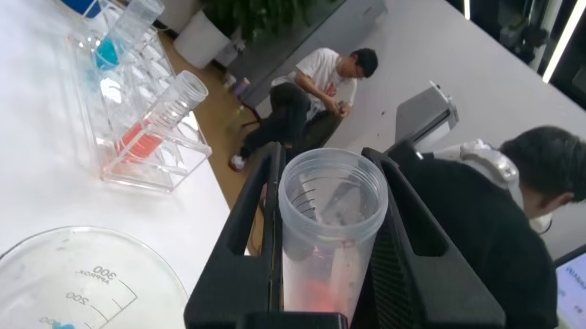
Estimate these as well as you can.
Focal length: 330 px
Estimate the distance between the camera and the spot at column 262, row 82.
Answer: It's roughly 3.36 metres from the lens.
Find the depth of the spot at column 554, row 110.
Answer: The depth is 2.41 metres.
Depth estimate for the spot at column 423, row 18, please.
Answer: Depth: 2.94 metres.
